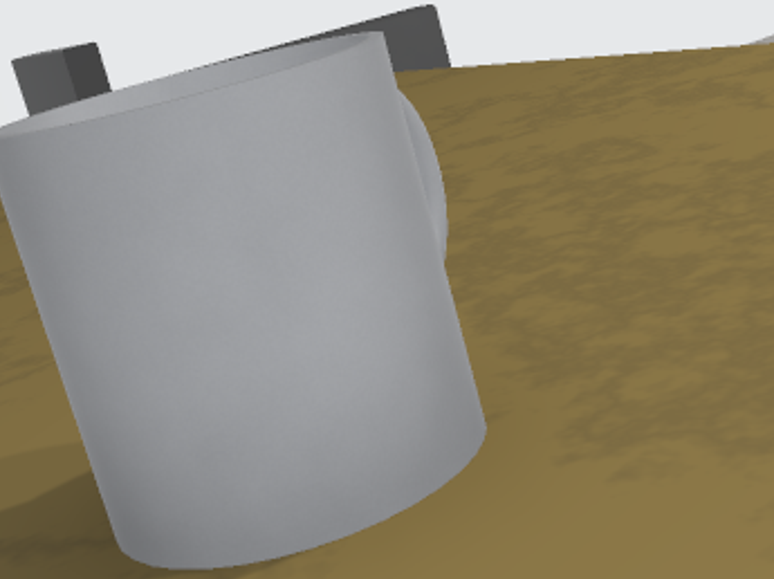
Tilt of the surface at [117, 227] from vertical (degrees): 0 deg
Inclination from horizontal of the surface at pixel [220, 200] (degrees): 90 deg
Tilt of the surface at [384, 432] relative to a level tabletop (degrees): 90 deg
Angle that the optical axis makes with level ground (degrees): 14 deg
